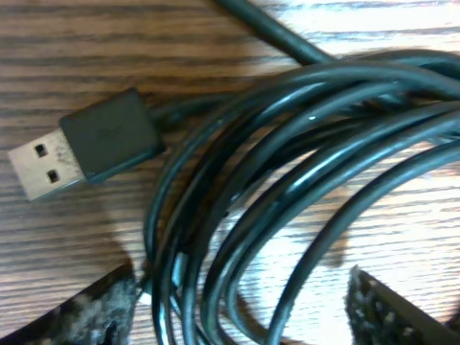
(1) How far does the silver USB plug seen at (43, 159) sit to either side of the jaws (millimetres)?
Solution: 47 to the left
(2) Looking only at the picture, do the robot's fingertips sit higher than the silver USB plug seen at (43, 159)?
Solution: no
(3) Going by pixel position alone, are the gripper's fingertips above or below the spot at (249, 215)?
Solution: below
